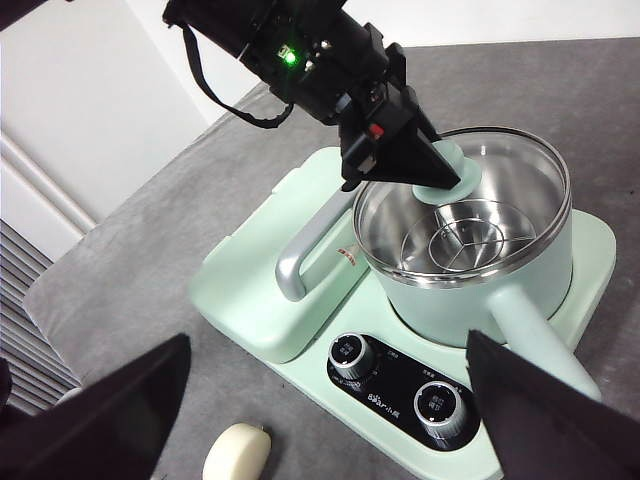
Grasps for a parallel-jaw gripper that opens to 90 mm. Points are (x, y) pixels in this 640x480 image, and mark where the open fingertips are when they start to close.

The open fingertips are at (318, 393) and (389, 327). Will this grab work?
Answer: No

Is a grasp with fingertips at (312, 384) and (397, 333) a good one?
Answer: No

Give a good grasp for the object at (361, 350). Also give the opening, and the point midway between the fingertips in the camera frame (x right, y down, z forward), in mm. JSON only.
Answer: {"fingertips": [[332, 328], [381, 395]], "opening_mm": 82, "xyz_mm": [22, 100, 374]}

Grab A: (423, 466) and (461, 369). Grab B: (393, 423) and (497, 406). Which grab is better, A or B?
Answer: B

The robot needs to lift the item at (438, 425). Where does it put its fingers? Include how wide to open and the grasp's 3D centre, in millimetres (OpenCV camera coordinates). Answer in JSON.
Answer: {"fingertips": [[411, 417], [476, 405]], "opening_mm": 46, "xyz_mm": [80, 121, 317]}

